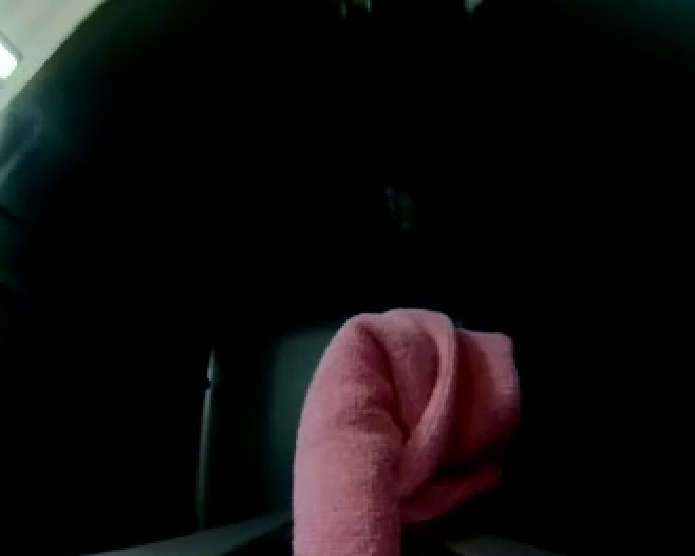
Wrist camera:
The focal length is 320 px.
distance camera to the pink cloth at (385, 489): 66 mm.
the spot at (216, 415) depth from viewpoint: 311 mm.
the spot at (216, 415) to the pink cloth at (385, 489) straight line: 305 mm.
